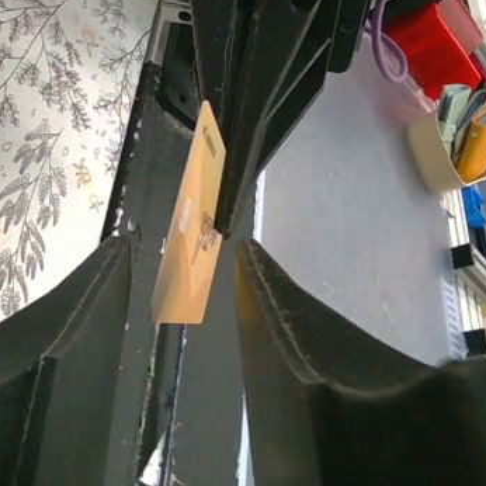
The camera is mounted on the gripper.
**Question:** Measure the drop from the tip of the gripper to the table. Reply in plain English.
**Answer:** The drop is 14.8 centimetres.

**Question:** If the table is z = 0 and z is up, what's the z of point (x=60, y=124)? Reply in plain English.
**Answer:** It's 0.0 centimetres up.

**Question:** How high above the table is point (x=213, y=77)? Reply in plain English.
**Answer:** It's 14.8 centimetres up.

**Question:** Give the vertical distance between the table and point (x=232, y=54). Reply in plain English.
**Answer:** Its height is 15.6 centimetres.

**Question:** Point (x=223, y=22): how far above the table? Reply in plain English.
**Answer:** Its height is 15.8 centimetres.

